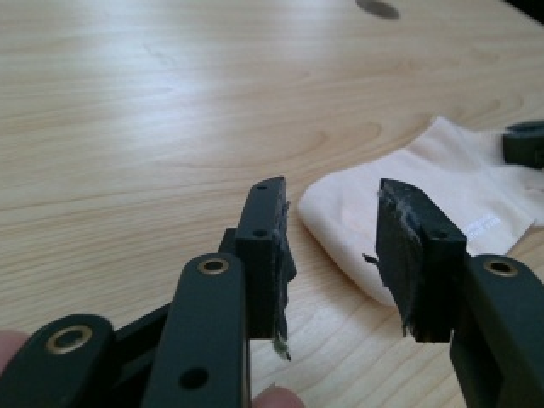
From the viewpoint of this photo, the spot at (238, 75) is 0.238 metres away.
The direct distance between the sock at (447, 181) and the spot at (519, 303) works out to 0.156 metres.
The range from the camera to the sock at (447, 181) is 0.201 metres.
